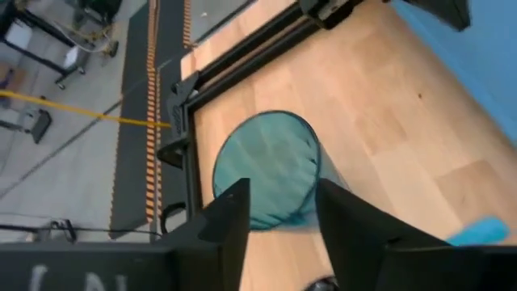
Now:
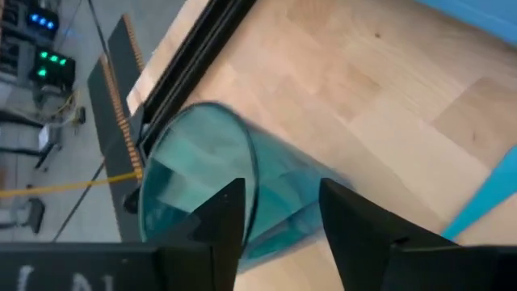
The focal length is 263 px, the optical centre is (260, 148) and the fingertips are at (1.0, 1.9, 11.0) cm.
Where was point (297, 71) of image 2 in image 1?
[344, 98]
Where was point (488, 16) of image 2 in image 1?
[506, 116]
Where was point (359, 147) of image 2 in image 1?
[373, 176]
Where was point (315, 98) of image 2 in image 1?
[352, 125]
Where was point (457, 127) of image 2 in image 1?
[452, 188]
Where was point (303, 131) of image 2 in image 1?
[334, 147]
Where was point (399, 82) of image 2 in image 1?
[422, 139]
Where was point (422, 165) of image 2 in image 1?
[416, 206]
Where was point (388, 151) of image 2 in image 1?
[394, 187]
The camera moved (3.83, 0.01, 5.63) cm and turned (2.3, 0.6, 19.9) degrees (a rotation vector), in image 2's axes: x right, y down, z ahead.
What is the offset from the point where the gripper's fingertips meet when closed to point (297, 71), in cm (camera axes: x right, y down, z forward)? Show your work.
Same point in image 1: (344, 98)
Lens distortion: small
Corrected for the turn = (344, 98) rotated by (-2.3, -0.6, -19.9) degrees = (320, 84)
Disparity in x = 320 - 297 = 23 px
Pixels from centre = 320 - 260 = 60 px
Depth = (focal length · move right - pixels from centre · move ahead) / disparity = (263 · 3.83 - 60 · 5.63) / 23 = (1007.29 - 337.8) / 23 = 669.49 / 23 = 29.1 cm
Right of the camera = (x - centre x) · depth / focal length = (297 - 260) · 29.1 / 263 = 4.1 cm
Down from the camera = (y - centre y) · depth / focal length = (71 - 148) · 29.1 / 263 = -8.5 cm
From the fingertips = (right, down, depth) - fingertips = (4.1, -8.5, 29.1) - (1.0, 1.9, 11.0) = (3.1, -10.4, 18.1) cm
Would the fingertips close on that exact spot? no
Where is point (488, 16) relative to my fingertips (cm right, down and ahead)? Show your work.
Same point in image 1: (506, 116)
Lens distortion: small
Corrected for the turn = (506, 116) rotated by (-2.3, -0.6, -19.9) degrees = (475, 47)
Disparity in y = 47 - 16 = 31 px
Pixels from centre = 47 - 148 = -101 px
Depth = (focal length · move down - pixels from centre · move ahead) / disparity = (263 · 0.01 - (-101) · 5.63) / 31 = (2.63 - (-568.63)) / 31 = 571.26 / 31 = 18.4 cm
Right of the camera ≈ 16.1 cm
Down from the camera ≈ -9.3 cm
From the fingertips = (right, down, depth) - fingertips = (16.1, -9.3, 18.4) - (1.0, 1.9, 11.0) = (15.1, -11.2, 7.4) cm
Would the fingertips close on that exact spot? no
